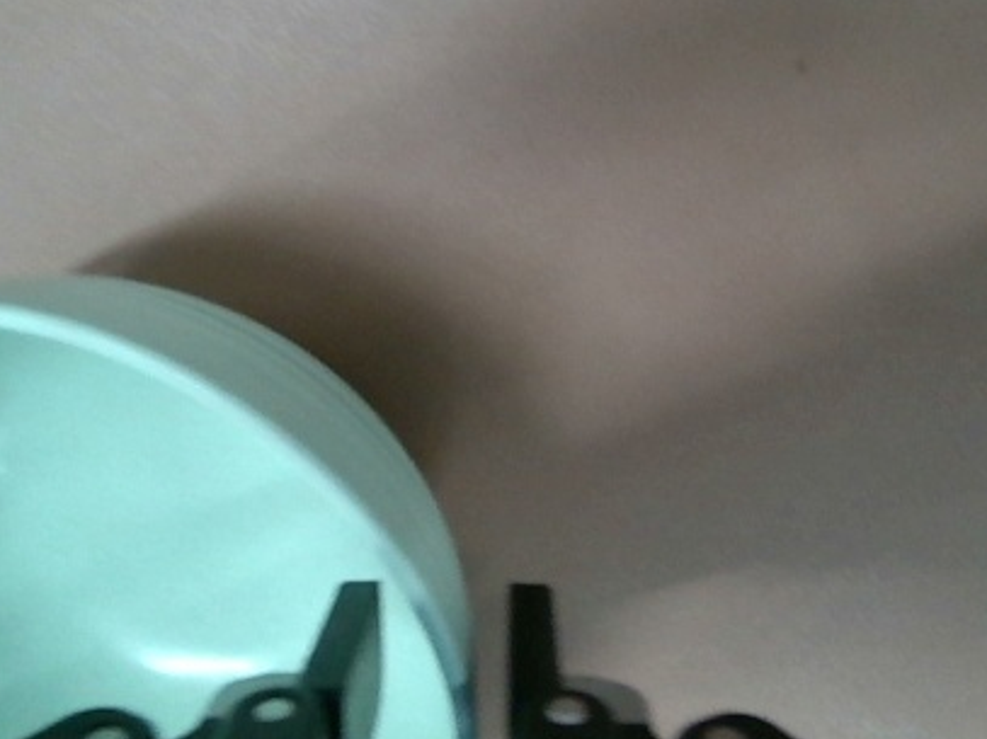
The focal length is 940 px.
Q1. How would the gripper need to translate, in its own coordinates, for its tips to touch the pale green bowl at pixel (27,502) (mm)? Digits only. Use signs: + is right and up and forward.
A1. -88, 15, 30

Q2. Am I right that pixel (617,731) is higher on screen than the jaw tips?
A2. no

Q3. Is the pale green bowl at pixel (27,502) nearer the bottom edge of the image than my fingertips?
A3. no

